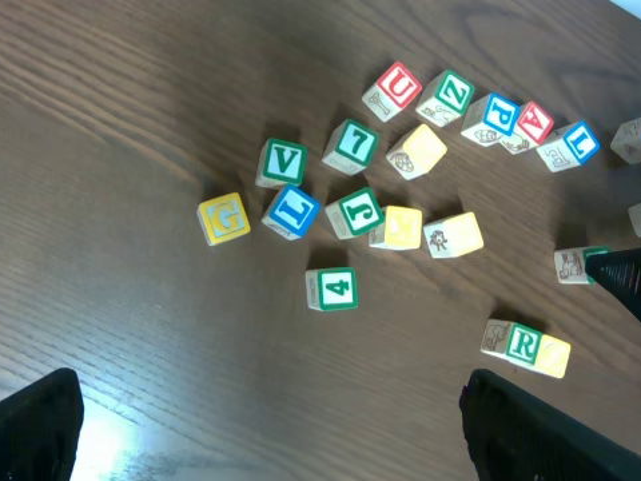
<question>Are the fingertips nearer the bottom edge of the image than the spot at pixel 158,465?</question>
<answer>Nope.</answer>
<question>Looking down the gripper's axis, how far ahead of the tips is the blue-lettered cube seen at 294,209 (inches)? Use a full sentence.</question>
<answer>The gripper's remaining advance to be level with the blue-lettered cube seen at 294,209 is 8.9 in.</answer>
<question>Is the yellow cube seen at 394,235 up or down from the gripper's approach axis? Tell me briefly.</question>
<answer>Move down.</answer>
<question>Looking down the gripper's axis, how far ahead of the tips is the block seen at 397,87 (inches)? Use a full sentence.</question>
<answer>The gripper's remaining advance to be level with the block seen at 397,87 is 11.6 in.</answer>
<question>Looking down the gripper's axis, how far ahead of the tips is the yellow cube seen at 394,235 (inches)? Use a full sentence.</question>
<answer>The gripper's remaining advance to be level with the yellow cube seen at 394,235 is 9.2 in.</answer>
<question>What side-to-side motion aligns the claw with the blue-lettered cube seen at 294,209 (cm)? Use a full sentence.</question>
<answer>With respect to the gripper tips, the lateral displacement of the blue-lettered cube seen at 294,209 is 1.9 cm to the right.</answer>
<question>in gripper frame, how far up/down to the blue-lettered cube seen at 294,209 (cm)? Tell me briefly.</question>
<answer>Move 4.8 cm down.</answer>
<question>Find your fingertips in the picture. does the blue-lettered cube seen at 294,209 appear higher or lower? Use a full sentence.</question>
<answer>In the picture, the blue-lettered cube seen at 294,209 appears higher than the fingertips.</answer>
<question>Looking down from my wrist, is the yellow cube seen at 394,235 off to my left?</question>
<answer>nope</answer>
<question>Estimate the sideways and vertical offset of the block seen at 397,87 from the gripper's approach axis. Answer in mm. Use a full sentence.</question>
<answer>It's 103 mm to the right and 30 mm up in the gripper's frame.</answer>
